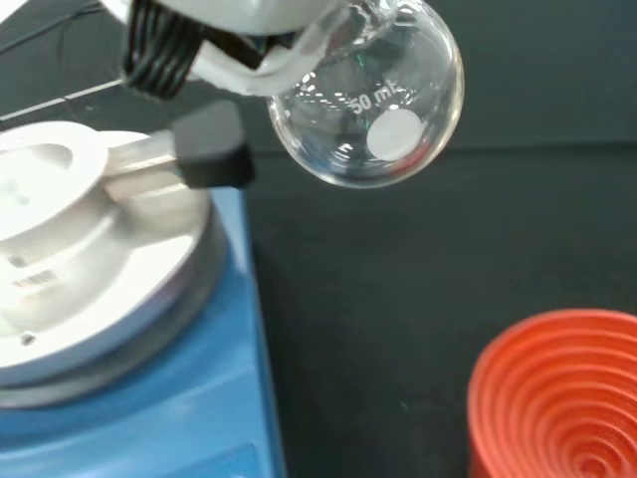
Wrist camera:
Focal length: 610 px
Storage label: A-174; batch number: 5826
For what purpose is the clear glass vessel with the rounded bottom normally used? It is normally used to hold, heat or mix liquids in a laboratory.
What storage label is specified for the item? The specified storage label is A-174.
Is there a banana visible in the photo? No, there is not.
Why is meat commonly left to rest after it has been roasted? Resting allows the juices to be retained within the meat, so that it remains moist when carved.
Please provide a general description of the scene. A clear round-bottom glass flask is seen near the top of the view, above a dark surface. A blue piece of equipment with a round, silver-coloured metal top is on the left. A red, ridged, bowl-like holder is at the lower right.
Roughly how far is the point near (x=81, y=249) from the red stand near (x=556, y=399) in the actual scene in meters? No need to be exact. ~0.20 meters.
